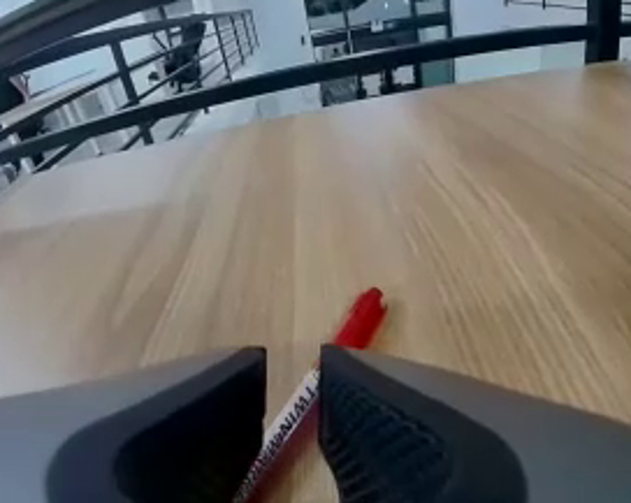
**Question:** Can you tell how far point 548,86 is from the camera, in metres? Round it. Number only.
**Answer:** 0.37

**Question:** Depth of the red pen at 353,318 from the viewer, in metres? Round it. Number only.
**Answer:** 0.17

**Question:** Looking at this photo, what's the depth of point 286,12, in metres? Round it. Number only.
**Answer:** 5.59

**Question:** closest to cam between point 126,429 and point 216,344?
**Answer:** point 126,429

**Question:** I need the actual distance from point 316,119 to the red pen at 353,318, not the on-screen one. Measure in metres. Round it. Number only.
**Answer:** 0.32

**Question:** If you measured from the camera, would point 578,369 or point 332,17 be closer?
**Answer:** point 578,369

**Question:** Is the separation between point 316,119 and the camera under 1 meter? (yes/no)
**Answer:** yes

